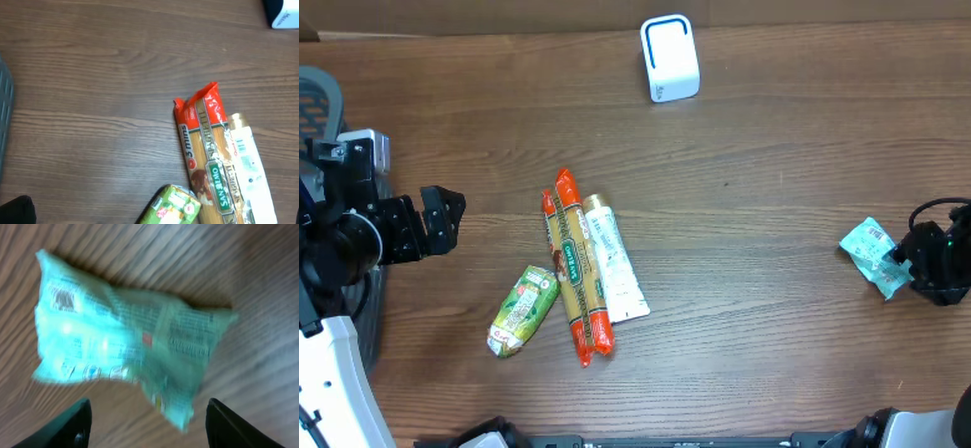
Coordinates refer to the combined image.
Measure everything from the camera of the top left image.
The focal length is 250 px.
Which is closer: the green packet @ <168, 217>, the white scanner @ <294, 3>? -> the green packet
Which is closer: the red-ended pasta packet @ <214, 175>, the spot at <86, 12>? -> the red-ended pasta packet @ <214, 175>
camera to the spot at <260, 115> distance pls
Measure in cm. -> 45.0 centimetres
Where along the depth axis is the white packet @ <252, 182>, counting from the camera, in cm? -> 37.8 centimetres
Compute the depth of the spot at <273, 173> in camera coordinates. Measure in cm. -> 42.2 centimetres
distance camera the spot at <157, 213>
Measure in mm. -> 352 millimetres
